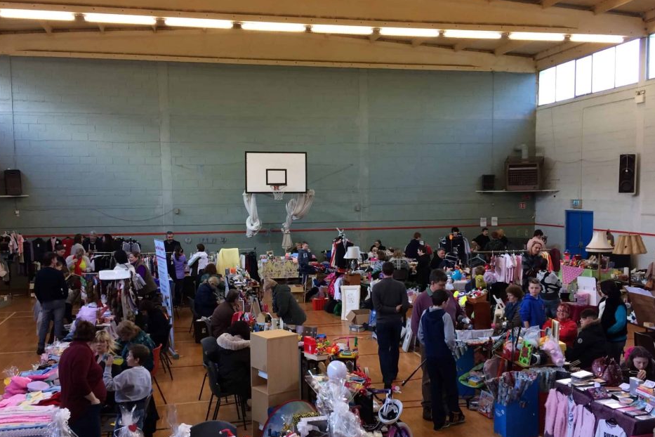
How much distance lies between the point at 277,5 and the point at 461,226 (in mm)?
8469

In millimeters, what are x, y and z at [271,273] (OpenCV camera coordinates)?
(-1282, 1264, 14054)

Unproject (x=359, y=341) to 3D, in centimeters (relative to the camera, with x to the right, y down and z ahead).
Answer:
(53, 203, 1011)

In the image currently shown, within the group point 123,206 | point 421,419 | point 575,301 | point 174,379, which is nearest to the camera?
point 421,419

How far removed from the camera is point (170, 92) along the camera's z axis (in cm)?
1604

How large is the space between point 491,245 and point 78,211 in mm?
10651

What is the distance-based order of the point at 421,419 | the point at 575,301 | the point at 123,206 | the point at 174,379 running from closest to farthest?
the point at 421,419 → the point at 174,379 → the point at 575,301 → the point at 123,206

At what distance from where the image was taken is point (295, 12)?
13003mm

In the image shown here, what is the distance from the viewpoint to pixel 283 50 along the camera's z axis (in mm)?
16281

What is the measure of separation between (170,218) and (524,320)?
11.1 metres

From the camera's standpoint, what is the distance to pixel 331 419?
13.0ft

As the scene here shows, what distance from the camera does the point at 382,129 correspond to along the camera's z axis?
1728 cm

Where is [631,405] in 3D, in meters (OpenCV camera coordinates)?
(2.48, 1.53, 4.90)

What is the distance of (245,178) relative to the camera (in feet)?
53.4

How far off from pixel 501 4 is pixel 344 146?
5.59m

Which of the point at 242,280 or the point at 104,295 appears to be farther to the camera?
the point at 242,280

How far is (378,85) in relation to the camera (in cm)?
1722

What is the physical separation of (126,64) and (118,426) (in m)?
13.1

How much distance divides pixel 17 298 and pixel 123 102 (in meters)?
5.43

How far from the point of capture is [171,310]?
922cm

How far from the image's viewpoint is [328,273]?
1440 centimetres

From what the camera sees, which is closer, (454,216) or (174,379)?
(174,379)

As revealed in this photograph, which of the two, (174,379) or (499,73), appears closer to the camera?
(174,379)
